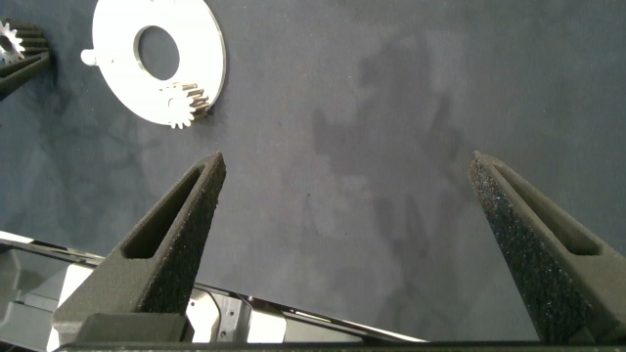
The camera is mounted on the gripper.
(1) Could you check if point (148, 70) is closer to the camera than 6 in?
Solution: No.
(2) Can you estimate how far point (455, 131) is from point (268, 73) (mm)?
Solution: 177 mm.
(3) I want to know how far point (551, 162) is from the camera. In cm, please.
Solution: 27.2 cm.
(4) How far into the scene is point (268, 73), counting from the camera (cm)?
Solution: 29.5 cm.
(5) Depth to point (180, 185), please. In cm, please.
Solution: 10.2 cm.
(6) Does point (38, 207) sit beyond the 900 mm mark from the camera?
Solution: No.
